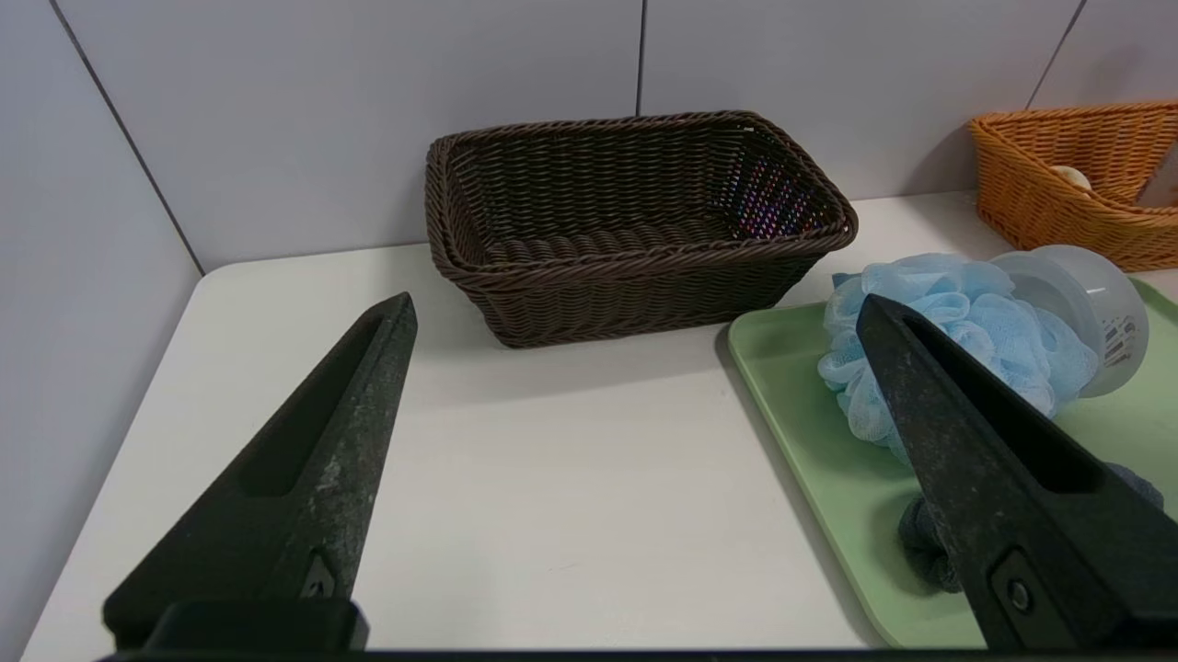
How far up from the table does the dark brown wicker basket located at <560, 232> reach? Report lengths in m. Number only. 0.103
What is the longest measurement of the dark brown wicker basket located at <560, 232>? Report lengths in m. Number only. 0.293
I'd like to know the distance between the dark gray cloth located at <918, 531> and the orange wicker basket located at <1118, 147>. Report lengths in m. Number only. 0.541
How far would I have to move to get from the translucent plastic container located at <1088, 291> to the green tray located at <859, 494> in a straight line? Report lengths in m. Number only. 0.182
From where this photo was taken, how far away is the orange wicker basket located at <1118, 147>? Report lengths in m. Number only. 0.597
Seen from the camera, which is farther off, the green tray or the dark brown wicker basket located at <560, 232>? dark brown wicker basket
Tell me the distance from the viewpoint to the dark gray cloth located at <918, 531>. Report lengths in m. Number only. 0.320
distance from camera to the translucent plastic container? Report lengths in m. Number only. 0.351
